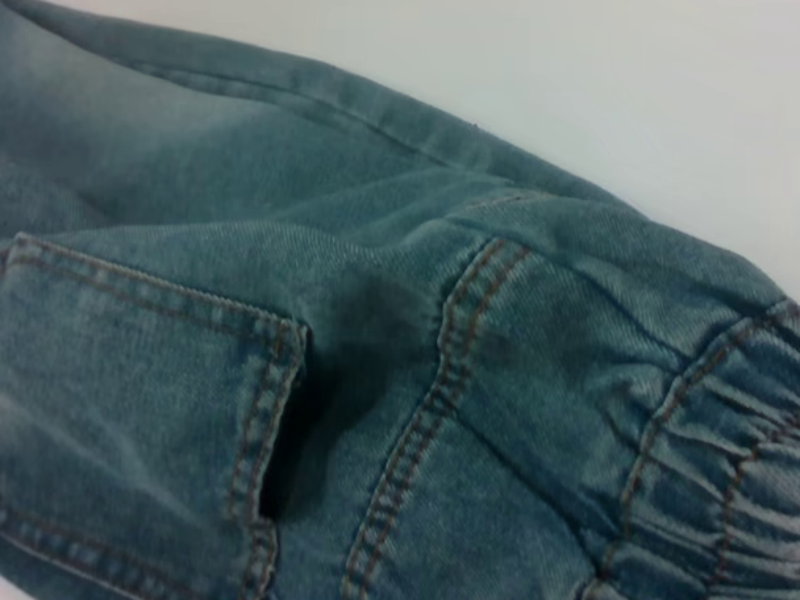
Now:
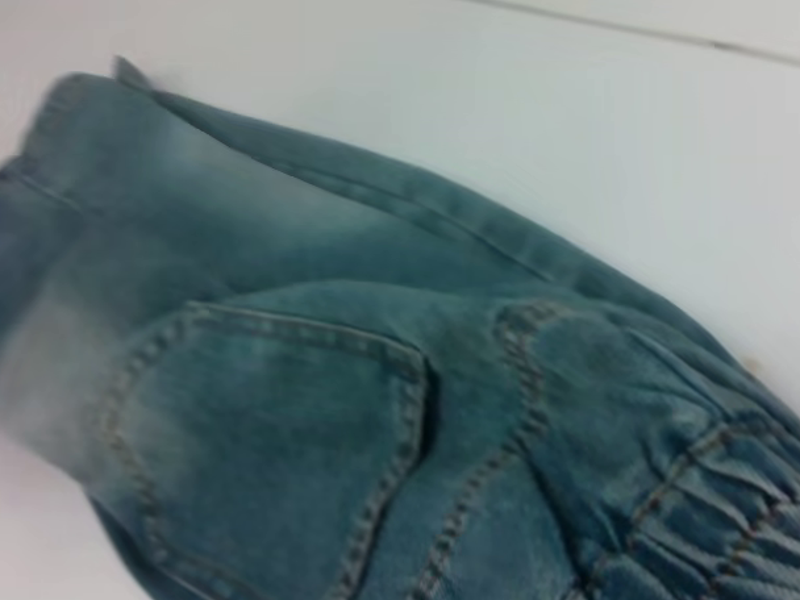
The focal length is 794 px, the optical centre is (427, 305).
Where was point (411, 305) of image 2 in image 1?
[301, 211]
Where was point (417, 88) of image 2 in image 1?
out of view
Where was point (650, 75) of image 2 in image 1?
out of view
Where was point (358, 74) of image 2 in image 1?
out of view
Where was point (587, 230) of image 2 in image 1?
[500, 114]
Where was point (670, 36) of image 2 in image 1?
out of view
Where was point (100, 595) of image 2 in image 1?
out of view
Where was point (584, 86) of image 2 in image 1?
out of view
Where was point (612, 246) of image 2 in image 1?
[528, 129]
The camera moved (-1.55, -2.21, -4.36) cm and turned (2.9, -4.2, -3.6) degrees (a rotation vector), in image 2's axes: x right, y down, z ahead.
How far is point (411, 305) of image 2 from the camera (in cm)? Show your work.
Same point in image 1: (301, 211)
Lens distortion: small
With the camera's turn undone = (301, 211) rotated by (-2.9, 4.2, 3.6) degrees = (365, 246)
Shift in y = 246 − 305 = -59 px
Pixels from centre = 246 − 305 = -59 px
Depth = (focal length × move down − pixels from centre × move ahead) ÷ shift = (794 × (-2.21) − (-59) × (-4.36)) ÷ (-59) = (-1754.74 − 257.24) ÷ (-59) = -2011.98 ÷ (-59) = 34.1 cm
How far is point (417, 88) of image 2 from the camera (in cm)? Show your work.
Same point in image 1: out of view, so can't triangulate
Depth by eye ≈ 42.6 cm
